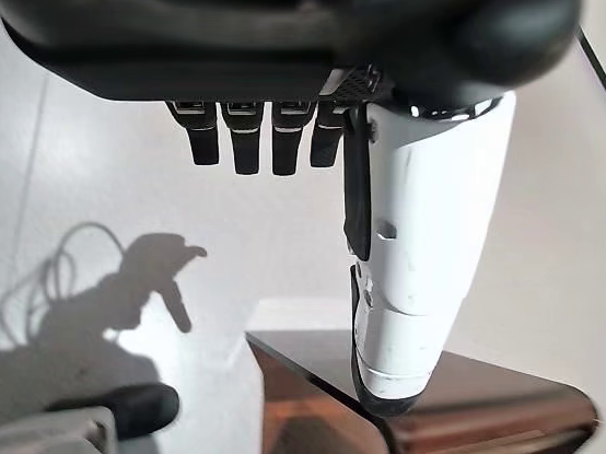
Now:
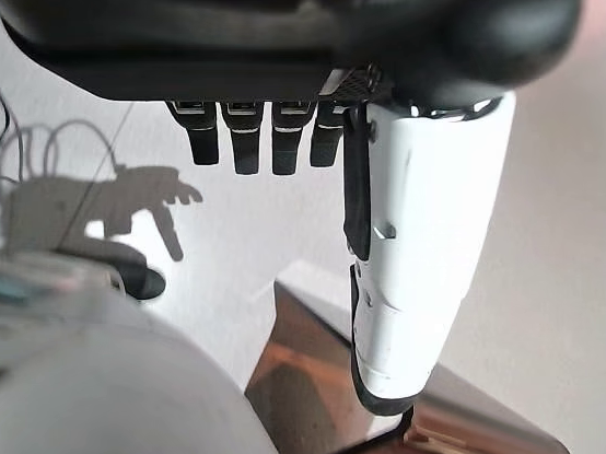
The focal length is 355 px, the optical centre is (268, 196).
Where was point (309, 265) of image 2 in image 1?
[275, 303]
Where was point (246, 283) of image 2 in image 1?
[217, 352]
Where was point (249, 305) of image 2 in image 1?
[229, 373]
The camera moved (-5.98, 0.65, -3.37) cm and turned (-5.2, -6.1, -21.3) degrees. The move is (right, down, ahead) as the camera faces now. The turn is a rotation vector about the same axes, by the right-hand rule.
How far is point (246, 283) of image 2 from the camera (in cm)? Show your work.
Match in image 1: (217, 352)
Lens distortion: small
With the camera's turn undone = (217, 352) rotated by (5.2, 6.1, 21.3) degrees = (211, 293)
Shift in x = 211 − 246 = -35 px
Pixels from centre = 211 − 268 = -57 px
Depth = (focal length × move right − pixels from centre × move ahead) / shift = (355 × (-5.98) − (-57) × (-3.37)) / (-35) = (-2122.9 − 192.09) / (-35) = -2314.99 / (-35) = 66.1 cm
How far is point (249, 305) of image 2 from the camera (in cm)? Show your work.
Match in image 1: (229, 373)
Lens distortion: small
With the camera's turn undone = (229, 373) rotated by (5.2, 6.1, 21.3) degrees = (214, 315)
Shift in x = 214 − 249 = -35 px
Pixels from centre = 214 − 268 = -54 px
Depth = (focal length × move right − pixels from centre × move ahead) / shift = (355 × (-5.98) − (-54) × (-3.37)) / (-35) = (-2122.9 − 181.98) / (-35) = -2304.88 / (-35) = 65.9 cm
